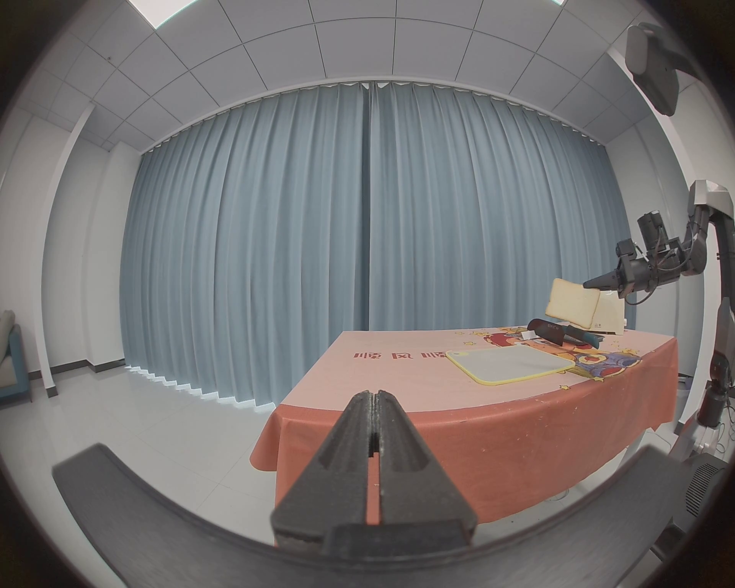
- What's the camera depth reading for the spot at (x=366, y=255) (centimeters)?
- Approximately 129 centimetres.
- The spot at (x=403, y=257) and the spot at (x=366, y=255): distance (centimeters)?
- Estimated: 24 centimetres.
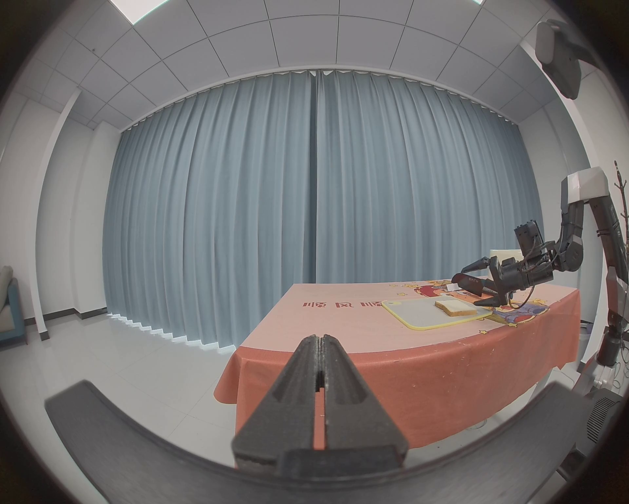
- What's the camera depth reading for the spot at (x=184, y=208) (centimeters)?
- Approximately 133 centimetres.
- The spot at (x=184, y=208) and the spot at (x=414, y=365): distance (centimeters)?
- Estimated: 185 centimetres.
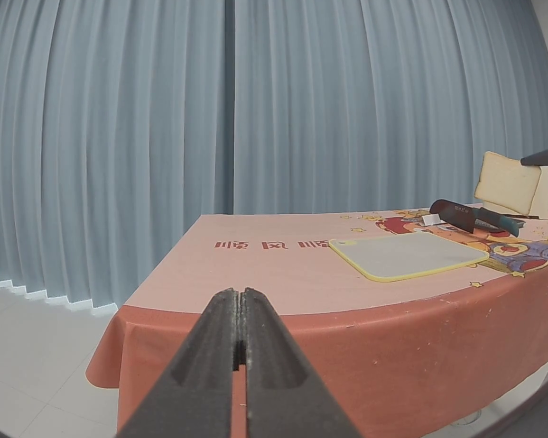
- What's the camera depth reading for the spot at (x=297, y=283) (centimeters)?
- Approximately 34 centimetres.
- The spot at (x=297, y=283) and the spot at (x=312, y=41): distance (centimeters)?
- Estimated: 137 centimetres.
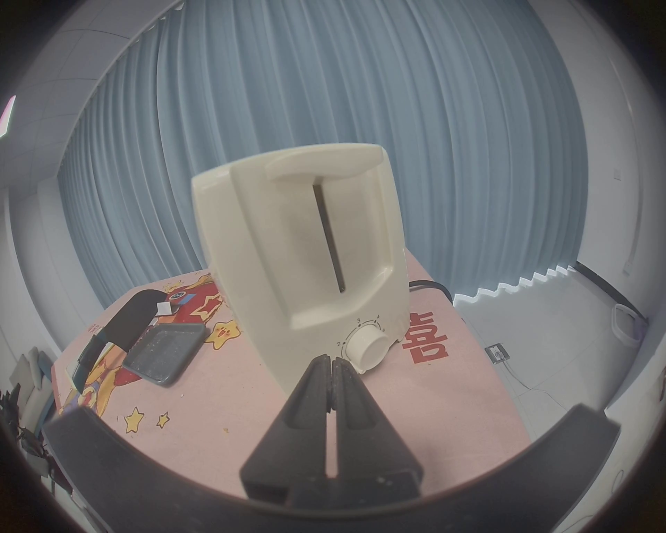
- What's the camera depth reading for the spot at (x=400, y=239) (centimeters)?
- Approximately 12 centimetres.
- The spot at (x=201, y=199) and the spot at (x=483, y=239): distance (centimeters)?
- Estimated: 132 centimetres.
